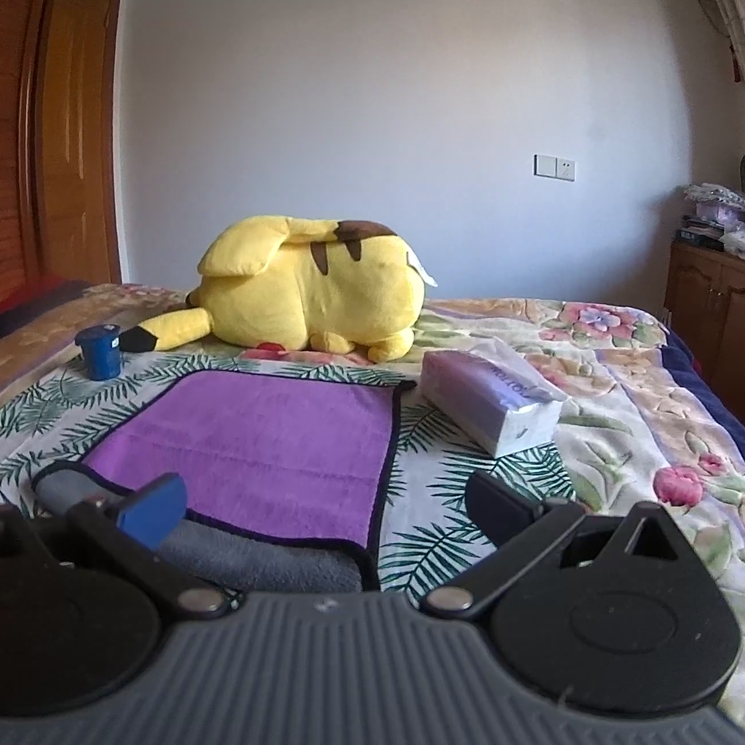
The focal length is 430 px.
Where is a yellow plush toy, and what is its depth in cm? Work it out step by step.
Position in the image: (330, 285)
Endpoints: (276, 343), (281, 216)
Size in the image = √((281 − 276)² + (343 − 216)²) = 127 px
Actual size ≈ 22.0 cm
Distance from the camera = focal length × actual size ÷ size in the image = 430 × 22.0 ÷ 127 = 74.5 cm
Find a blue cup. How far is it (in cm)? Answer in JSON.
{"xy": [97, 342], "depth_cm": 53.0}
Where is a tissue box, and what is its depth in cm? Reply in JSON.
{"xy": [486, 389], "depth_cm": 40.9}
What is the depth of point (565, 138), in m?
1.29
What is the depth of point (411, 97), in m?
1.38
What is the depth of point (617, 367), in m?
0.65
